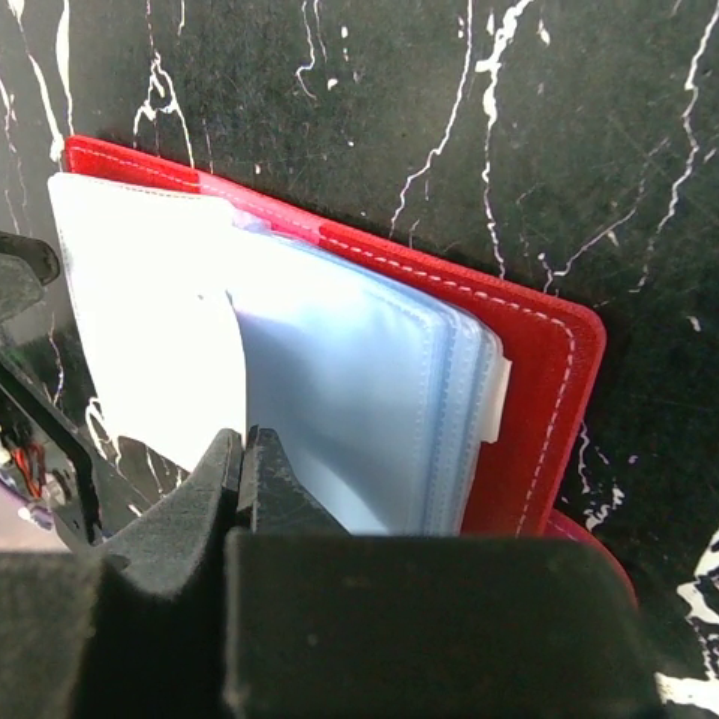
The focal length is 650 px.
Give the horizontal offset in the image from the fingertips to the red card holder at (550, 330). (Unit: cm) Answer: For the red card holder at (550, 330): 5cm to the right.
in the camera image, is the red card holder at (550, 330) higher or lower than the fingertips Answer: The red card holder at (550, 330) is higher in the camera image.
